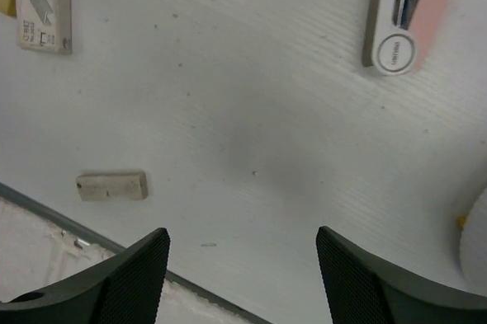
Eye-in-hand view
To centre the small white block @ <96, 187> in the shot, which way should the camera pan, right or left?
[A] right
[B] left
B
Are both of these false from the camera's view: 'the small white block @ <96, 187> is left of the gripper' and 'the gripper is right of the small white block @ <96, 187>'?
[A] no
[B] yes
A
